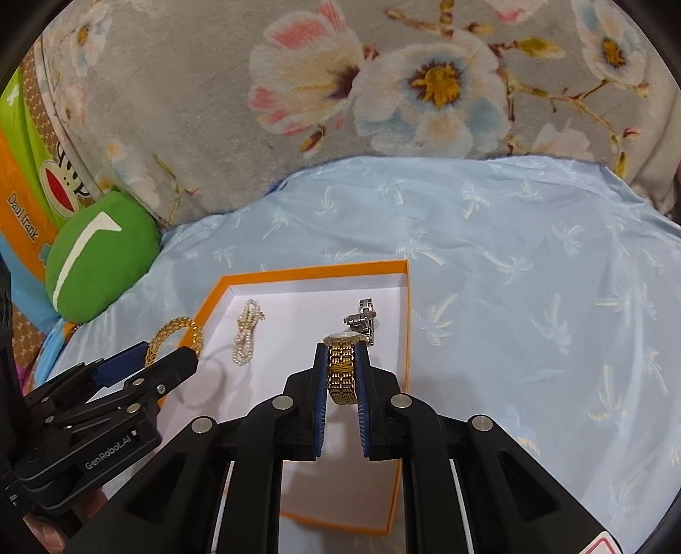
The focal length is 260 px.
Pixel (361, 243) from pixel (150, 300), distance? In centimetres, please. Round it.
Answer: 34
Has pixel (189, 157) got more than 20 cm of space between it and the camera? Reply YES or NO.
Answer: YES
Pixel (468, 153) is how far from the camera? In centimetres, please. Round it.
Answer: 32
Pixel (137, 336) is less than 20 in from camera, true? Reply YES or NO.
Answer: YES
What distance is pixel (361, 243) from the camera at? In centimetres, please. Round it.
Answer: 29
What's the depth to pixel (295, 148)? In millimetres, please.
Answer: 361
